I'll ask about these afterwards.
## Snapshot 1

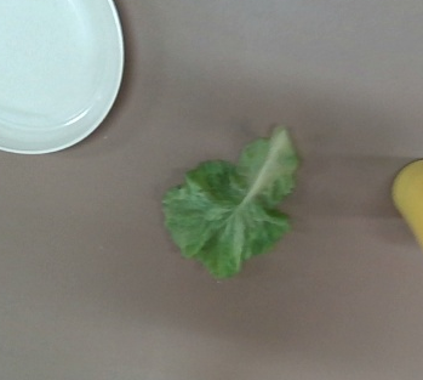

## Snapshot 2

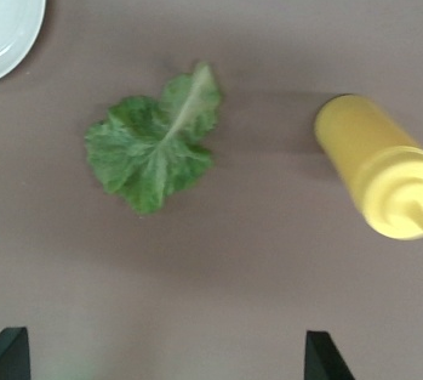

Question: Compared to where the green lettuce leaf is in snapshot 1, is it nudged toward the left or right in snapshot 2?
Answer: Left

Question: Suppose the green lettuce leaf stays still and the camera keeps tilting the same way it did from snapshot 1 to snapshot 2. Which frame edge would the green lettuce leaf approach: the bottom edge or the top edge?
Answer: The top edge

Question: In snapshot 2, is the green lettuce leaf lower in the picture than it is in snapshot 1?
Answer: No

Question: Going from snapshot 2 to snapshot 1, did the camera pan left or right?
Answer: Left

